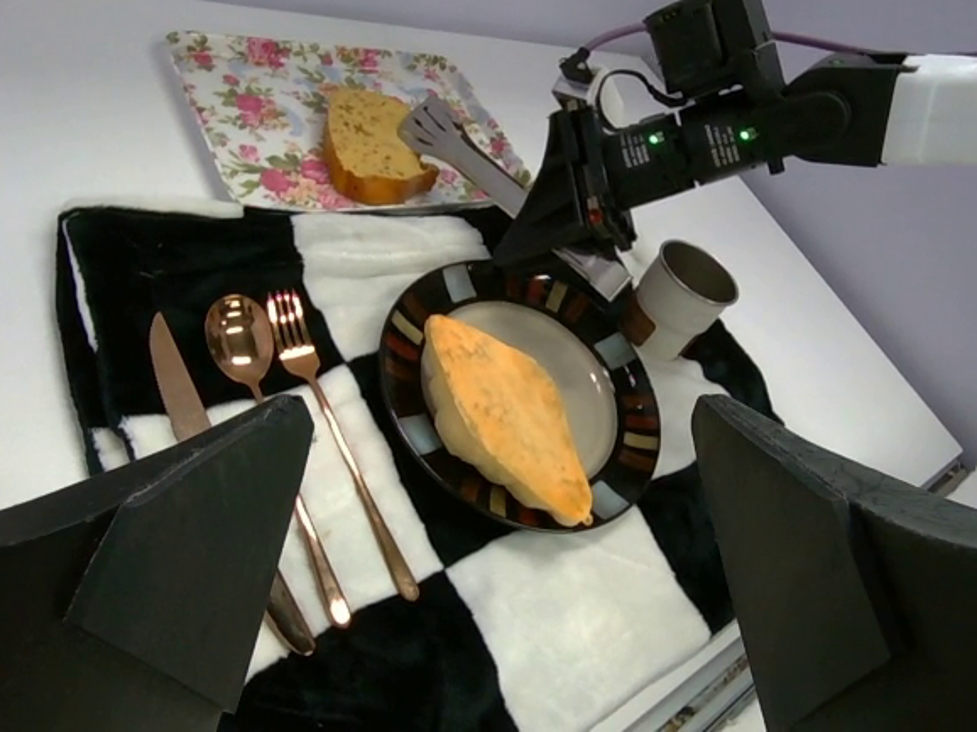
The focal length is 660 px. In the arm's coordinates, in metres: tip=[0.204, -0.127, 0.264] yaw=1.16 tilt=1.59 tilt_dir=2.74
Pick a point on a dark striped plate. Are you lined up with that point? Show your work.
Dark striped plate: at (536, 313)
Spot straight below the gripper: (292, 667)
Error right in the image ~ 0.132 m
Error up in the image ~ 0.276 m
Image right, in the arm's axes = (cos(yaw), sin(yaw)) = (cos(1.16), sin(1.16)) = (0.399, 0.917)
Image up, in the arm's axes = (-sin(yaw), cos(yaw)) = (-0.917, 0.399)
Move = error right * image right + error up * image up = 0.132 * (0.399, 0.917) + 0.276 * (-0.917, 0.399) = (-0.200, 0.231) m
Target = tip + move = (0.204, -0.127) + (-0.200, 0.231) = (0.004, 0.104) m
Distance to move = sqrt((-0.200)**2 + 0.231**2) = 0.306 m
Lined up (within 0.02 m)? 0.306 >= 0.02, so no
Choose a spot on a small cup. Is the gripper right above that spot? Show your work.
Small cup: at (682, 293)
Spot straight below the gripper: (292, 667)
Error right in the image ~ 0.230 m
Error up in the image ~ 0.285 m
Image right, in the arm's axes = (cos(yaw), sin(yaw)) = (cos(1.16), sin(1.16)) = (0.399, 0.917)
Image up, in the arm's axes = (-sin(yaw), cos(yaw)) = (-0.917, 0.399)
Move = error right * image right + error up * image up = 0.230 * (0.399, 0.917) + 0.285 * (-0.917, 0.399) = (-0.170, 0.325) m
Target = tip + move = (0.204, -0.127) + (-0.170, 0.325) = (0.034, 0.198) m
Distance to move = sqrt((-0.170)**2 + 0.325**2) = 0.367 m
Lined up (within 0.02 m)? 0.367 >= 0.02, so no
